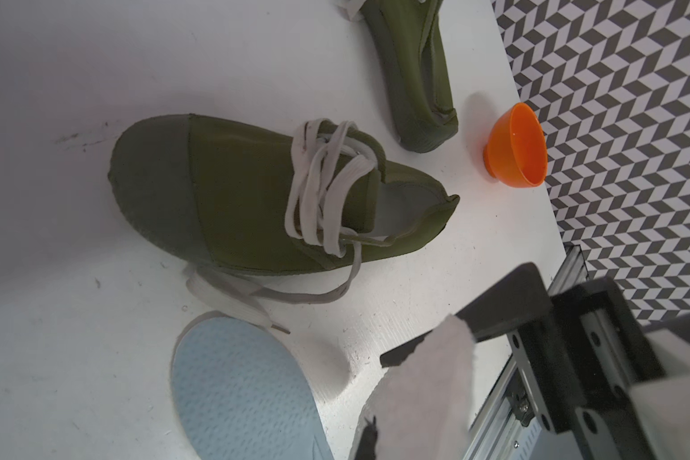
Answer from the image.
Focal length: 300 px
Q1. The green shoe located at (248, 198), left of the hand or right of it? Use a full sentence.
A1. To center on the green shoe located at (248, 198), the arm must translate left.

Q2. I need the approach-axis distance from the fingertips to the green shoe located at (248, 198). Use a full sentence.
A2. The forward offset of the green shoe located at (248, 198) from the gripper's fingertips along the gripper's pointing direction is 111 millimeters.

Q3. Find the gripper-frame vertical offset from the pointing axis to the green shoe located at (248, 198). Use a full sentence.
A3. The up/down move of the end effector in its own frame that lines it up with the green shoe located at (248, 198) is 37 millimeters up.

